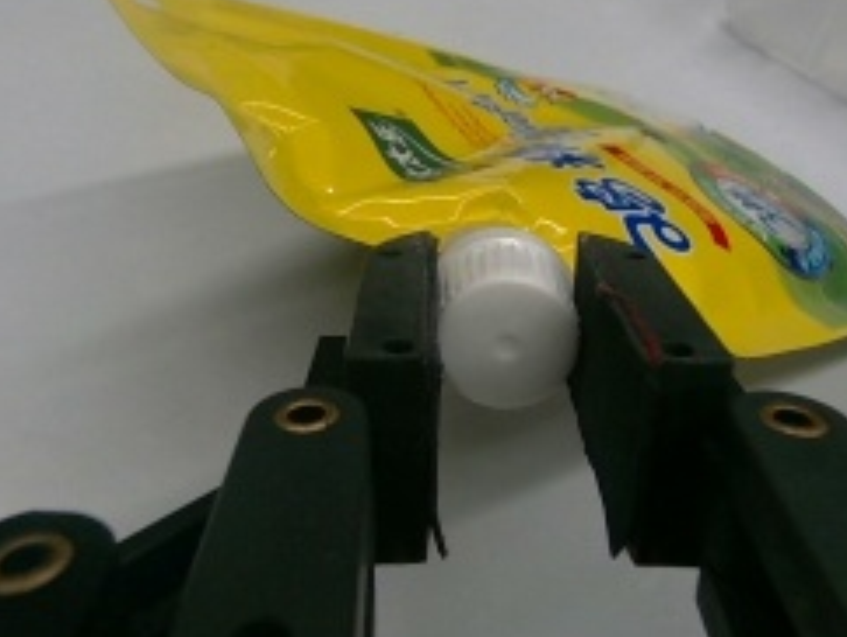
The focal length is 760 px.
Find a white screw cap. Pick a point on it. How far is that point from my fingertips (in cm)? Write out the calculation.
Where the fingertips would meet: at (495, 306), depth ≈ 11.4 cm
White screw cap: at (509, 327), depth ≈ 9.6 cm
Ahead = object depth − fingertip depth = 9.6 − 11.4 = -1.8 cm
Right of the fingertips ≈ 0.0 cm
Down from the fingertips ≈ 0.1 cm
Total distance = √(ahead² + right² + down²) = √((-1.8)² + 0.0² + 0.1²) = 1.8 cm
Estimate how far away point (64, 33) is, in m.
0.311
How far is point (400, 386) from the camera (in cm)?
7.7
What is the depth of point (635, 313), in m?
0.086
